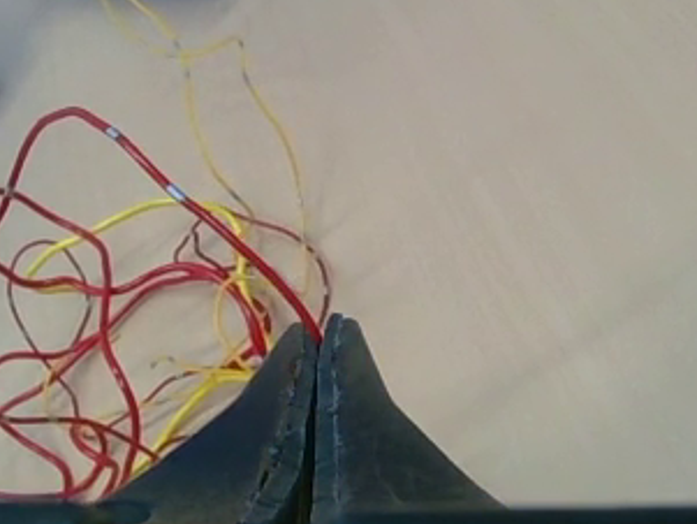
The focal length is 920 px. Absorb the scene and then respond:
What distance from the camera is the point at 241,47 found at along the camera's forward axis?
0.388m

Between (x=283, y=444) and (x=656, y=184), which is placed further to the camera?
(x=656, y=184)

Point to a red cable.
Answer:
(218, 223)

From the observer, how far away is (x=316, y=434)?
3.87 inches

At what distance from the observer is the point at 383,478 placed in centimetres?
8.5

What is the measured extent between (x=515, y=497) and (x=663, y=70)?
132 millimetres

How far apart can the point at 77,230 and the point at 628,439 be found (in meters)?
0.260

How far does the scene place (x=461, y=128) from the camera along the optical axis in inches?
12.03

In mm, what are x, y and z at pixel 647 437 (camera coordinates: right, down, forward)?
(76, 45, 235)

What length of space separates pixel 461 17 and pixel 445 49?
0.014m

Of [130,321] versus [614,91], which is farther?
[130,321]

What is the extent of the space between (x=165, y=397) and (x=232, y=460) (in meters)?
0.254

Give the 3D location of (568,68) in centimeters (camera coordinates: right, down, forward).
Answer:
(7.1, -6.2, 29.1)

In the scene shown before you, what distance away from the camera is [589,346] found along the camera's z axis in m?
0.253

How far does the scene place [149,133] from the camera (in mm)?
402

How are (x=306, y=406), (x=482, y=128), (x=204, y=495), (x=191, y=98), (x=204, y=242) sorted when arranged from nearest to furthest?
(x=204, y=495)
(x=306, y=406)
(x=482, y=128)
(x=204, y=242)
(x=191, y=98)

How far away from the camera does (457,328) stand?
278 mm

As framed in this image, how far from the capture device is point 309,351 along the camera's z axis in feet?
0.424
